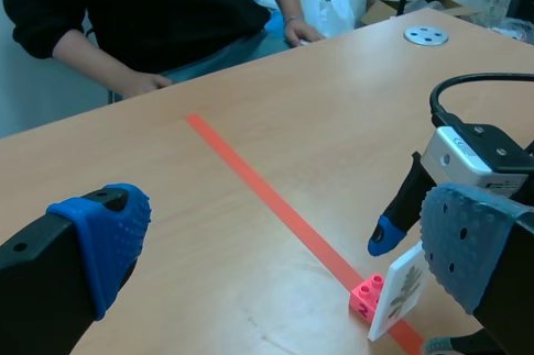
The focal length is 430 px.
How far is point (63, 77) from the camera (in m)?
1.016
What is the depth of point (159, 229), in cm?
44.3
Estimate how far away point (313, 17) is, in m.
2.107
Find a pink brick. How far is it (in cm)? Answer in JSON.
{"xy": [366, 296], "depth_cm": 35.2}
